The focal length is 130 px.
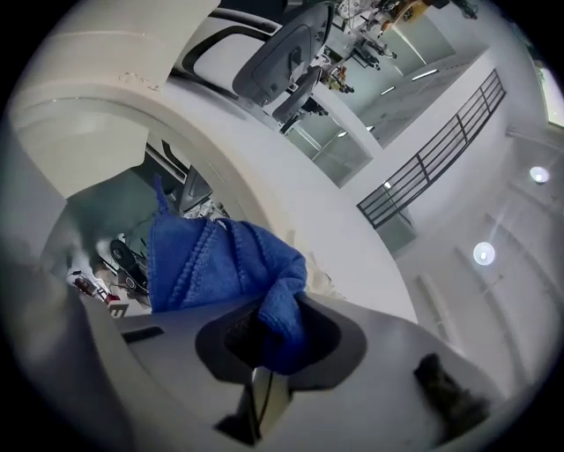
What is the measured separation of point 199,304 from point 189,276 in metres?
0.021

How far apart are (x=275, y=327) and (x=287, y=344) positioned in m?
0.015

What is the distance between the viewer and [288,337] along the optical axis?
6.8 cm

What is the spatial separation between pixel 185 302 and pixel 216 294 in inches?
0.92

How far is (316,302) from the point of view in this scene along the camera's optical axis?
0.081 metres

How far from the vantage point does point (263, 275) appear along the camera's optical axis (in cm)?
10.2

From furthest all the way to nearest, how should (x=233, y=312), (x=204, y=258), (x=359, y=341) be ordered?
1. (x=204, y=258)
2. (x=233, y=312)
3. (x=359, y=341)

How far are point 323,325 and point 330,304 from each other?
0.016 m

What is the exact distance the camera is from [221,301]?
0.269 ft

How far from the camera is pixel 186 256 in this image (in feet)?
0.281

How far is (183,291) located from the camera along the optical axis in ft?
0.247

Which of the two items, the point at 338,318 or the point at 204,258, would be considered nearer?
the point at 338,318

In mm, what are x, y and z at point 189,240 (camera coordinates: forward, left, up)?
(90, 75, -12)

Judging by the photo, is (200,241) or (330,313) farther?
(200,241)

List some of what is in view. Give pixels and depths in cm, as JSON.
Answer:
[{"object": "blue cloth", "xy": [220, 264], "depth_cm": 9.5}]

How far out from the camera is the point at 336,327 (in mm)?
58

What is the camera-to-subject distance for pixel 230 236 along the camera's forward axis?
4.05 inches

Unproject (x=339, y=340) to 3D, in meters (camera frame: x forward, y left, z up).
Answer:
(0.048, -0.025, -0.054)
